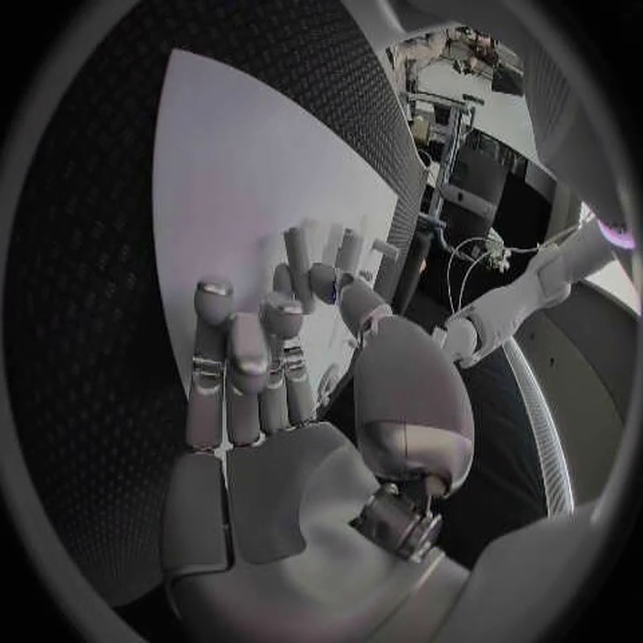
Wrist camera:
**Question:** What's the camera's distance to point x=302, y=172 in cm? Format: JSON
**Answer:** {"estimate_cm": 12.0}

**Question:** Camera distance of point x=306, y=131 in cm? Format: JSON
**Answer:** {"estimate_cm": 10.5}

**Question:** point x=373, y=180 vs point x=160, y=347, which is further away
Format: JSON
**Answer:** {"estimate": "point x=373, y=180"}

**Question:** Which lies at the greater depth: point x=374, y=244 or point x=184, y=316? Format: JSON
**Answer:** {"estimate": "point x=374, y=244"}

